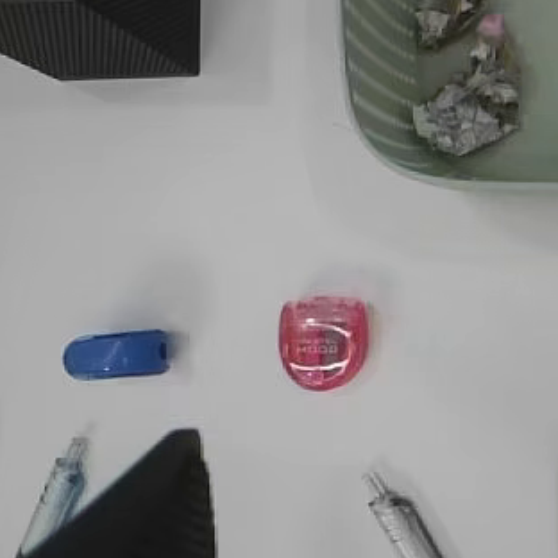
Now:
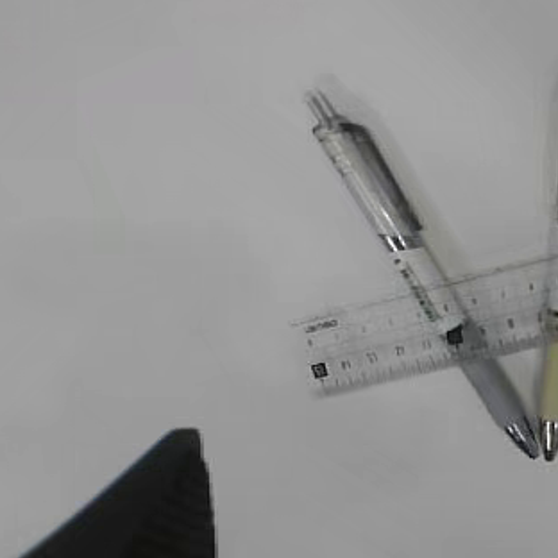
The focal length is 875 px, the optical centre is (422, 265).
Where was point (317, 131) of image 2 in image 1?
[372, 505]
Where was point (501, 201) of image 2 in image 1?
out of view
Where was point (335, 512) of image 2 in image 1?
out of view
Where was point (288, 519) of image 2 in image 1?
out of view
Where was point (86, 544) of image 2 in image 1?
on the gripper
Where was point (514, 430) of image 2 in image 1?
out of view
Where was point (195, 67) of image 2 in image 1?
[278, 453]
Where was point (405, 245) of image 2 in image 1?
out of view
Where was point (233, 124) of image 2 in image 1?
[305, 498]
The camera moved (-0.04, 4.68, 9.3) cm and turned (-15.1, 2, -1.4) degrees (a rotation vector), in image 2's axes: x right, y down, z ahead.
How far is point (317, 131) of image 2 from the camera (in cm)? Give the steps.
Same point in image 1: (372, 505)
Lens distortion: small
Without the rotation = (372, 505) rotated by (15.1, -2, 1.4) degrees = (341, 267)
Shift in y = 267 - 131 = 136 px
Pixels from centre = 267 - 265 = 2 px
Depth = (focal length * move down - pixels from centre * move ahead) / shift = (875 * 4.68 - 2 * 9.3) / 136 = (4095 - 18.6) / 136 = 4076.4 / 136 = 30.0 cm
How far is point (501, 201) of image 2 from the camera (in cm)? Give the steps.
Same point in image 1: out of view, so can't triangulate
Estimated depth: about 30.3 cm
